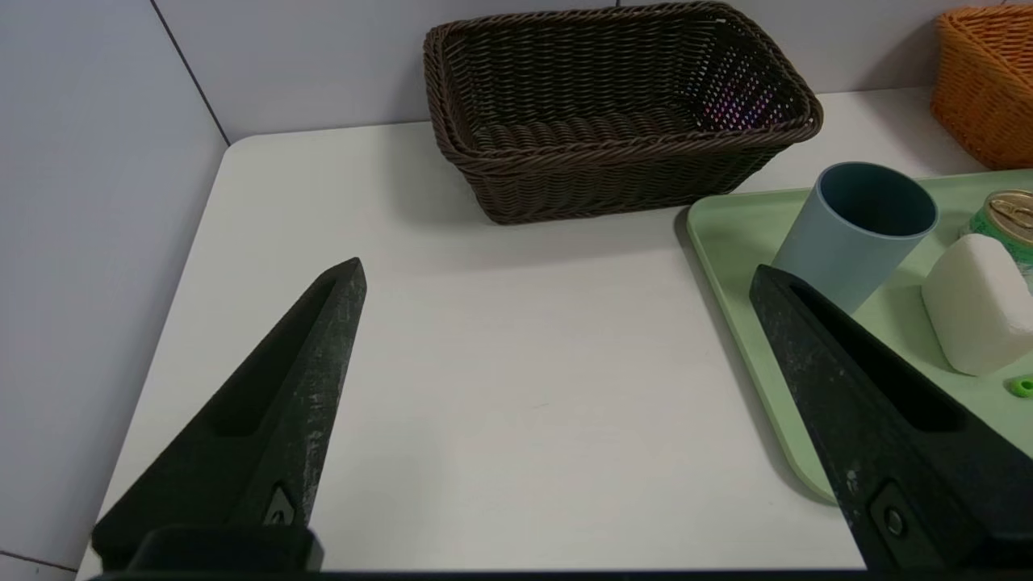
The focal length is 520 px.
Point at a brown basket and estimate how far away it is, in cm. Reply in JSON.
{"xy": [615, 110], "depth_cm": 53.6}
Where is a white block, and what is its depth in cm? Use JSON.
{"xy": [977, 297], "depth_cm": 34.1}
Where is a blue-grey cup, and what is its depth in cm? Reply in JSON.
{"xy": [869, 215], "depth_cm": 36.1}
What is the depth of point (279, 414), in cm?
7.6
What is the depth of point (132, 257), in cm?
38.6
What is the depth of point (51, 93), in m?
0.32
